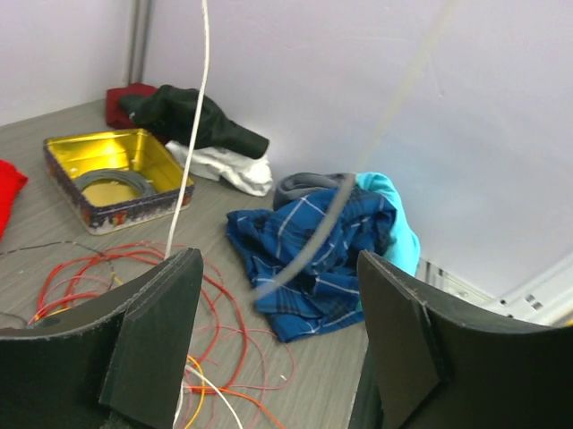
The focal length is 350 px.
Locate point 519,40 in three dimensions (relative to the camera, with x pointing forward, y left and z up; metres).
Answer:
(0.520, -0.348, 0.263)

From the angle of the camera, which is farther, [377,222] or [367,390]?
[377,222]

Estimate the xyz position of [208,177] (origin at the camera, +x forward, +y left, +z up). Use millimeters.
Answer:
(681, 153, 75)

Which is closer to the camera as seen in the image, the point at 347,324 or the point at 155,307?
the point at 155,307

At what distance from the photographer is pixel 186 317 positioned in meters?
0.127

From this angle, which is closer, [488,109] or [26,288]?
[26,288]

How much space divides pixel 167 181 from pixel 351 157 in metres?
0.353

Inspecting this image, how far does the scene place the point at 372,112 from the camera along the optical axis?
64.5cm

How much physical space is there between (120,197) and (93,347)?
1.811 feet

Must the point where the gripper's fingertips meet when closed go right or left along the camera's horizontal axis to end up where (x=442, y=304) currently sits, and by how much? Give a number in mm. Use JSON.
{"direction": "right", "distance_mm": 42}

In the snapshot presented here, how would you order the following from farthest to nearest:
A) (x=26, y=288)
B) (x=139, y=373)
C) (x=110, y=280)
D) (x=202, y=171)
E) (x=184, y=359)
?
(x=202, y=171) → (x=110, y=280) → (x=26, y=288) → (x=184, y=359) → (x=139, y=373)

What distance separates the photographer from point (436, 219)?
696 millimetres

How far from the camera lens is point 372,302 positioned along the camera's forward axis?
126mm

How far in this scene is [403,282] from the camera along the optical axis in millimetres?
103

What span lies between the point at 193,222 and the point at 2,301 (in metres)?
0.271

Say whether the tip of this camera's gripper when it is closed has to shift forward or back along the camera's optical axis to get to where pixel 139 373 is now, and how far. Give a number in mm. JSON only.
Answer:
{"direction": "back", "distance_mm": 64}

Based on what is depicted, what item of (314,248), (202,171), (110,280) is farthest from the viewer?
(202,171)

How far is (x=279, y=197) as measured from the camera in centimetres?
56.2

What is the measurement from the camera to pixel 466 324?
0.070m

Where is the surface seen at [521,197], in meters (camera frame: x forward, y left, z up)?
(0.621, -0.418, 0.033)

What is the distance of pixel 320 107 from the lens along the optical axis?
2.217 feet

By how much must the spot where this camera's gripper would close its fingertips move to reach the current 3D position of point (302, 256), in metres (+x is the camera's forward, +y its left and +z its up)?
(0.359, -0.025, -0.040)

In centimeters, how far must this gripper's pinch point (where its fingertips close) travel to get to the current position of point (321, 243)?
36.7

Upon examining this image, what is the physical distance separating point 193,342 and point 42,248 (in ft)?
0.764

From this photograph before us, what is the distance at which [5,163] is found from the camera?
1.632 feet

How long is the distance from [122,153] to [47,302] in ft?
1.029

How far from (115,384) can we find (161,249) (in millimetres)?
471
